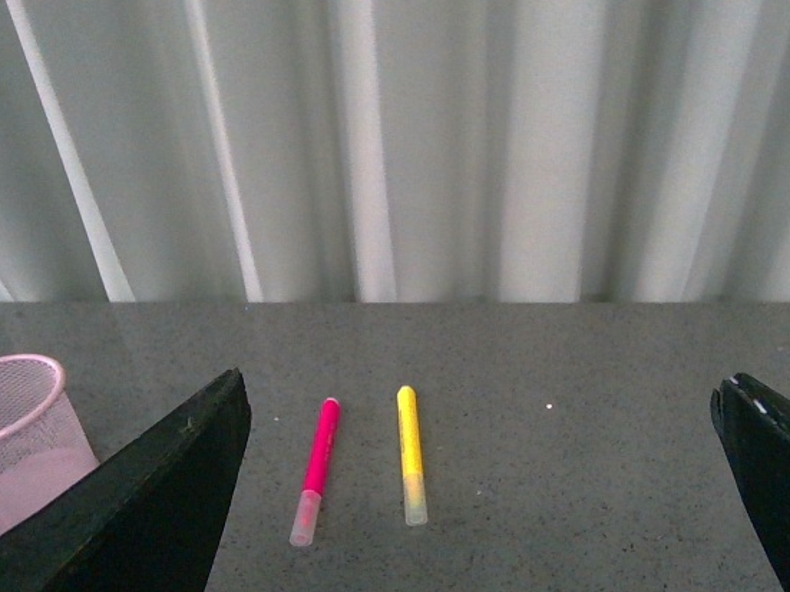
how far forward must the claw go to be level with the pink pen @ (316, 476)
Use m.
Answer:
Close to 0.215 meters.
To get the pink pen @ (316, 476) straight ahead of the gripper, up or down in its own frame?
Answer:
Move the gripper down.
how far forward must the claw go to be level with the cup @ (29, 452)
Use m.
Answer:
Close to 0.175 meters.
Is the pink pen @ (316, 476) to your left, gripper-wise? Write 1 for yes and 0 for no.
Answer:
1
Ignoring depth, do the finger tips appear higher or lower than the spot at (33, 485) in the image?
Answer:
In the image, the finger tips appear higher than the spot at (33, 485).
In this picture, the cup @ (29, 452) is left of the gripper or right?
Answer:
It's left for the cup @ (29, 452).
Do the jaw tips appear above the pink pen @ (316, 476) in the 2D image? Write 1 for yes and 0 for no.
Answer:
1.
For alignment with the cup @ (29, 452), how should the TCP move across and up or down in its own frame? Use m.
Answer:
It's 0.262 meters to the left and 0.216 meters down in the gripper's frame.
